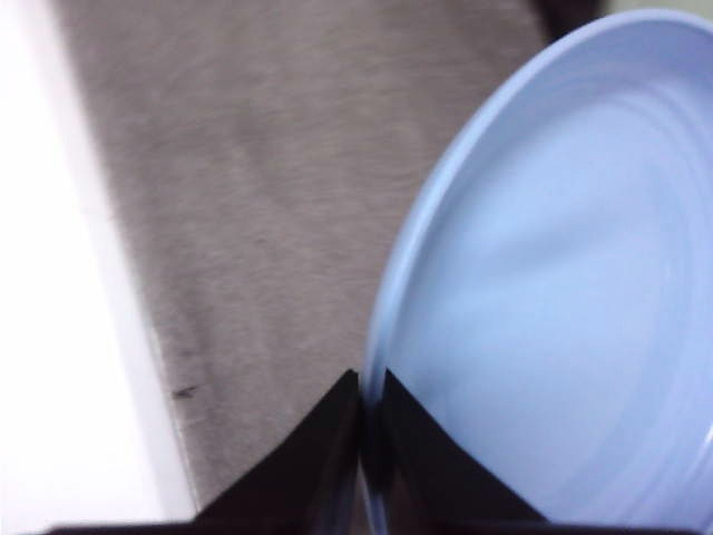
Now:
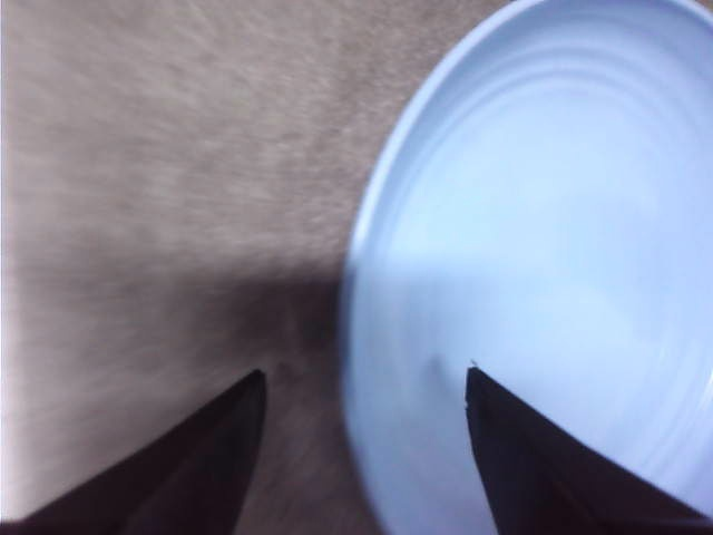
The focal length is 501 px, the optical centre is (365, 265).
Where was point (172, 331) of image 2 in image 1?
[188, 158]
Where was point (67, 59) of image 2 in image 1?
[111, 48]
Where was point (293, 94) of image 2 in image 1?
[215, 40]
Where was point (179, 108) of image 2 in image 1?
[164, 58]
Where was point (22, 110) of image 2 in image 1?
[98, 72]
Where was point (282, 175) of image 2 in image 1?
[221, 78]
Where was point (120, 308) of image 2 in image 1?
[161, 150]
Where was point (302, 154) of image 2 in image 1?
[228, 66]
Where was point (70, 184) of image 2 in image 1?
[125, 99]
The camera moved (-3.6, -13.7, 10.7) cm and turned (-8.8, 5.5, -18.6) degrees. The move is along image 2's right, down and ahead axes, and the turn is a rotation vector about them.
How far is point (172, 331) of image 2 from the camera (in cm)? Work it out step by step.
Match in image 1: (188, 158)
Lens distortion: small
With the camera's turn undone = (188, 158) rotated by (8.8, -5.5, 18.6) degrees = (182, 4)
Shift in y = 4 - 331 = -327 px
Pixels from centre = 4 - 265 = -261 px
Depth = (focal length · move down - pixels from centre · move ahead) / shift = (501 · (-13.7) - (-261) · 10.7) / (-327) = (-6863.7 - (-2792.7)) / (-327) = -4071 / (-327) = 12.4 cm
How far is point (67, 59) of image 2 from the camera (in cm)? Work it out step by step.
Match in image 1: (111, 48)
Lens distortion: small
With the camera's turn undone = (111, 48) rotated by (8.8, -5.5, 18.6) degrees = (129, -157)
Shift in y = -157 - 59 = -216 px
Pixels from centre = -157 - 265 = -422 px
Depth = (focal length · move down - pixels from centre · move ahead) / shift = (501 · (-13.7) - (-422) · 10.7) / (-216) = (-6863.7 - (-4515.4)) / (-216) = -2348.3 / (-216) = 10.9 cm
